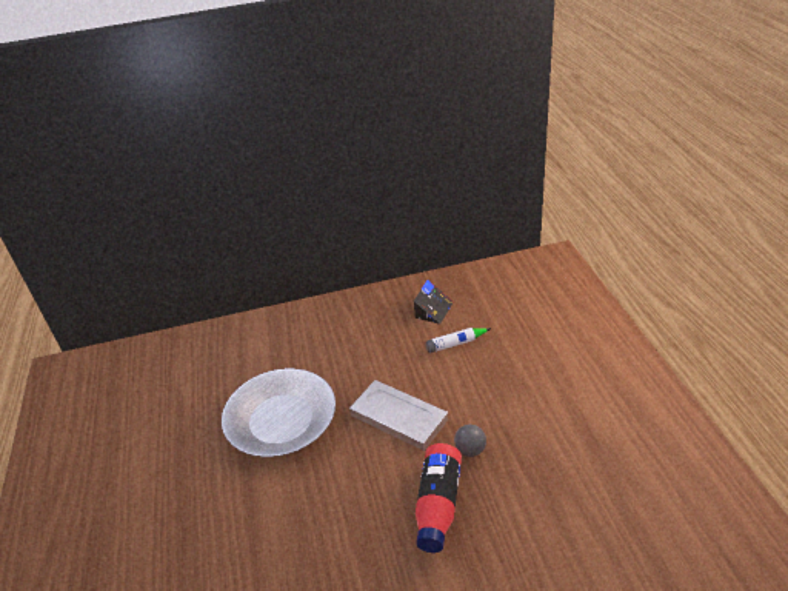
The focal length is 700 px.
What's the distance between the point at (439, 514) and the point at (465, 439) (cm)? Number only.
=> 11.1
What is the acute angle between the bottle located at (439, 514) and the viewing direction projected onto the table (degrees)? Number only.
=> 14
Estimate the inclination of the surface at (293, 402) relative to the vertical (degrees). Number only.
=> 88
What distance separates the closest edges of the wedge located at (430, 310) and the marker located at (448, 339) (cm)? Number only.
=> 4.0
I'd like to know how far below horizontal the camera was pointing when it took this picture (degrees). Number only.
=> 39
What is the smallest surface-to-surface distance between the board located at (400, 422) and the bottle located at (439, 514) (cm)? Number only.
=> 2.1
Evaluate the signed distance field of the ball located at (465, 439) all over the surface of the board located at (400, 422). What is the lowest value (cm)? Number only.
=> 3.0
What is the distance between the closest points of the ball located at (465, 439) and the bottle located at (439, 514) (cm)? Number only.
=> 0.8
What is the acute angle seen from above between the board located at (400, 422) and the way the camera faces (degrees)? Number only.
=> 52
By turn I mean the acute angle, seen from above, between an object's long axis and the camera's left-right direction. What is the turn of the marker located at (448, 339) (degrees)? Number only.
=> 18
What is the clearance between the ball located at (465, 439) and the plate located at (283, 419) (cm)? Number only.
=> 16.2
